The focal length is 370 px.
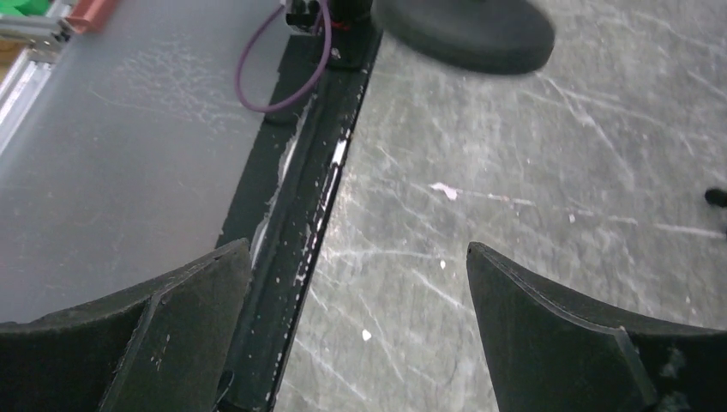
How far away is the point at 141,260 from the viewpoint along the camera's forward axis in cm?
43.9

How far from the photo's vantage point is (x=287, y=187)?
17.43 inches

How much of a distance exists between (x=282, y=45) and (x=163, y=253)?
317 mm

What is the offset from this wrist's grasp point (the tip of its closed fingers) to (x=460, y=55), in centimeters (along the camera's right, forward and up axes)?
(5.3, 4.3, 9.6)

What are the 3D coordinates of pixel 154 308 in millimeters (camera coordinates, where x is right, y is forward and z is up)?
(-49, 84, -24)

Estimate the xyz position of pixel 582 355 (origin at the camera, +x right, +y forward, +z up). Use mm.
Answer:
(39, 67, -27)

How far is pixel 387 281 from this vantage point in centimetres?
39.1

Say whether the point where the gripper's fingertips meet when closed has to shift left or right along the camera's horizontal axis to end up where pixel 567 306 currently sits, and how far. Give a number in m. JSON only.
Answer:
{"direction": "right", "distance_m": 0.049}

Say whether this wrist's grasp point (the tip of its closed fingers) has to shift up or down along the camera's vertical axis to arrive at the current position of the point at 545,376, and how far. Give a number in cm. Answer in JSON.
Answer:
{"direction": "down", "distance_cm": 1.9}

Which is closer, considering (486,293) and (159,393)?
(159,393)

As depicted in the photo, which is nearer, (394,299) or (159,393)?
(159,393)

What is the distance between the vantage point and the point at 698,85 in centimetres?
41.5

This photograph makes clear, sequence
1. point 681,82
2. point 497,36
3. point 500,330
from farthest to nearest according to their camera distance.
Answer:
point 681,82 → point 497,36 → point 500,330

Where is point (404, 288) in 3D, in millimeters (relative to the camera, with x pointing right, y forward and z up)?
(35, 386, -87)

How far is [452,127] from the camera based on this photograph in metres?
0.442

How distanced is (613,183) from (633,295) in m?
0.117

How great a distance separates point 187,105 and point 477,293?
504 mm

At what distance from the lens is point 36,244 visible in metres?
0.471

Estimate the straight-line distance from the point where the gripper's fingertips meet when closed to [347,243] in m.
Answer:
0.264

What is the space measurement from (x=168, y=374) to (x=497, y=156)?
395 mm

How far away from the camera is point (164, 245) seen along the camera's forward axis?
1.449 ft

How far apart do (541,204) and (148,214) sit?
0.463 metres

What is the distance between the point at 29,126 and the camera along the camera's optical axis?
544 millimetres

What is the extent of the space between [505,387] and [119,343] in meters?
0.097

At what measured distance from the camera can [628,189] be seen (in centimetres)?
38.7

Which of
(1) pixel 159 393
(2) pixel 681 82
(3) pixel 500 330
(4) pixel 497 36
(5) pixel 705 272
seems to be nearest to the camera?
(1) pixel 159 393

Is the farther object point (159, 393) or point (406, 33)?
point (406, 33)
